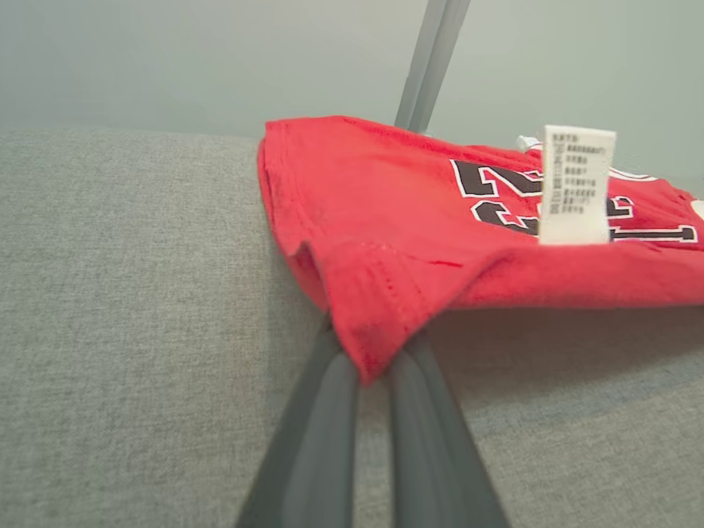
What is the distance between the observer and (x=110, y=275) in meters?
0.16

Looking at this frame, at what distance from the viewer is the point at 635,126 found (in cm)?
79.8

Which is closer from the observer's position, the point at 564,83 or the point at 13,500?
the point at 13,500

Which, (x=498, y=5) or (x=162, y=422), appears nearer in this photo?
(x=162, y=422)

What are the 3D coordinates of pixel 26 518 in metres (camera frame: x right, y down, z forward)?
(-0.085, 0.066, 0.100)

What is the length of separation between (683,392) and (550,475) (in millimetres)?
95

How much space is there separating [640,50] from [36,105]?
0.94 m

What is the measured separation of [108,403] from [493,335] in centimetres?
15.1

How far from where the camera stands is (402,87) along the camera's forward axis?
595 millimetres

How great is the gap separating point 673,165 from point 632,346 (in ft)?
3.41

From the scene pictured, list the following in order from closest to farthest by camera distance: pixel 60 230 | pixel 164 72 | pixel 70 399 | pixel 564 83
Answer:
1. pixel 70 399
2. pixel 60 230
3. pixel 164 72
4. pixel 564 83

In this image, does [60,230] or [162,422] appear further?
[60,230]

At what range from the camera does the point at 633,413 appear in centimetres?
16.1

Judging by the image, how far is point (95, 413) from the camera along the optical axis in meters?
0.12

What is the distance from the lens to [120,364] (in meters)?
0.13

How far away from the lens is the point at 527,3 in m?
0.54

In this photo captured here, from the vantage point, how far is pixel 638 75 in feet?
2.28

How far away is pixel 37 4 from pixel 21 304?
1.464ft

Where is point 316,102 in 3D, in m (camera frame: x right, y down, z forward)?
(-0.051, -0.240, 0.574)

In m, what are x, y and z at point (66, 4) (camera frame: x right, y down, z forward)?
(-0.311, -0.283, 0.405)

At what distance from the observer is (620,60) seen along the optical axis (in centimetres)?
66.1

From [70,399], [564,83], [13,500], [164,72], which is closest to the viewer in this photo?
[13,500]

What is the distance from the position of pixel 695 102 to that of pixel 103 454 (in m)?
1.14
